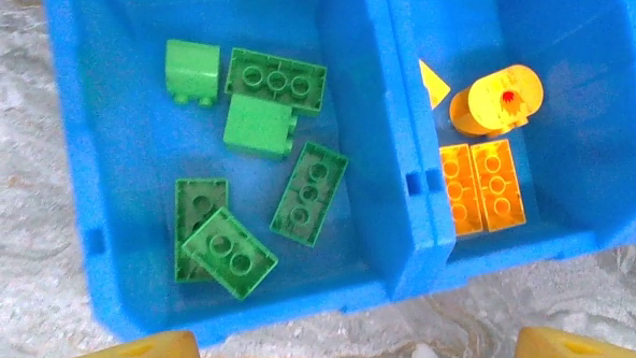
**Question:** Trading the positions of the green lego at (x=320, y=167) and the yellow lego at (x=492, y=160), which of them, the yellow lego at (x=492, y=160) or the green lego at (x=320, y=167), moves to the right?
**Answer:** the green lego

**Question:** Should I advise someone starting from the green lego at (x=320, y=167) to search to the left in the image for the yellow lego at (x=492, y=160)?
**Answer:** no

